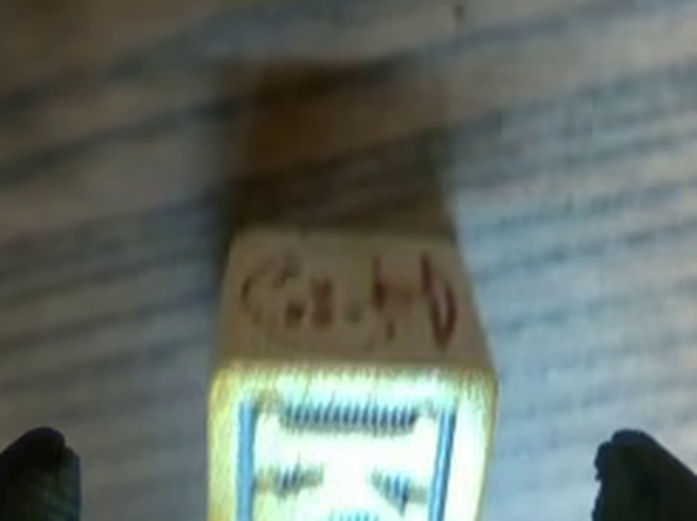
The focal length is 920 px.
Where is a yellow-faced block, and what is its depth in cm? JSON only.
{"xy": [355, 378], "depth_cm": 9.2}
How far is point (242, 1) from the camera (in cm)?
10.8
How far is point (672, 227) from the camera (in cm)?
12.0
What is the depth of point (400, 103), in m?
0.11
